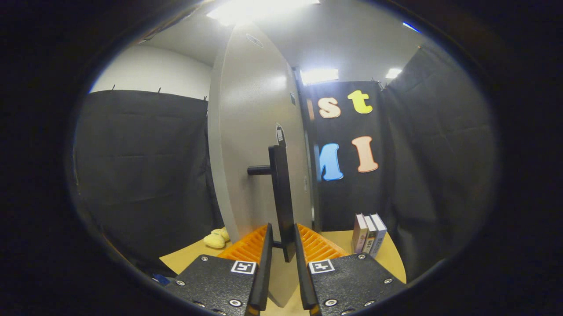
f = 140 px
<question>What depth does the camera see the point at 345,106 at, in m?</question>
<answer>Around 1.065 meters.</answer>
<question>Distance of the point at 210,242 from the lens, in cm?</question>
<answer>Its depth is about 63.5 centimeters.</answer>
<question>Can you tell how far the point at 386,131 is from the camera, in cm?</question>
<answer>Estimated at 94.4 centimeters.</answer>
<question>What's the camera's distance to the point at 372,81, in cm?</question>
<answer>I'd estimate 96.9 centimeters.</answer>
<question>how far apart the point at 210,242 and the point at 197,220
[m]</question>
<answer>The distance is about 0.547 meters.</answer>
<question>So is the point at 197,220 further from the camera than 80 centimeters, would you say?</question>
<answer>Yes</answer>
